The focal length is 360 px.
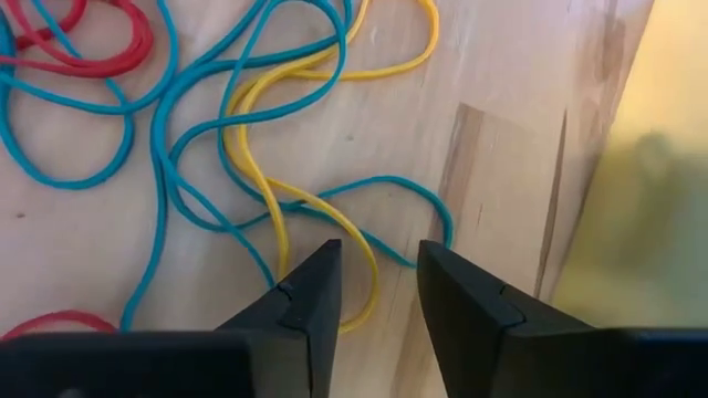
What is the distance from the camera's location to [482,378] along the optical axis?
0.068m

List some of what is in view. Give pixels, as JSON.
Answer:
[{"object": "yellow rubber band", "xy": [276, 212]}]

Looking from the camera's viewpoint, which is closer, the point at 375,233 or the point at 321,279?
the point at 321,279

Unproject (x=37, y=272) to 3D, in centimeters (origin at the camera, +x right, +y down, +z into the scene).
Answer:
(-8.0, 1.9, 9.1)

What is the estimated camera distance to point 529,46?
13.7 cm

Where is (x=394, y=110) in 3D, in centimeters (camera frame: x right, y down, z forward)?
(1.4, -2.9, 12.0)

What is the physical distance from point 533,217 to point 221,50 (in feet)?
0.386

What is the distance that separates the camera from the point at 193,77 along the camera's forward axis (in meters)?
0.104

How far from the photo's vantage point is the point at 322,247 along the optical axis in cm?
9.8

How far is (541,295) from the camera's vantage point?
0.410ft

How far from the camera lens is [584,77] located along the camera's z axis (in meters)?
0.142

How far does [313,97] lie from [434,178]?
0.047 meters

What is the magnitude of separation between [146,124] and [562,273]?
5.59 inches

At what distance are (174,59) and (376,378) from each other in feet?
0.363

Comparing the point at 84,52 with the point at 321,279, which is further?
the point at 84,52

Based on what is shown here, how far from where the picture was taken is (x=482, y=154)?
0.415ft

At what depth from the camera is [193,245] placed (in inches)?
3.94

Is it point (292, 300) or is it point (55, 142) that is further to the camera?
point (55, 142)
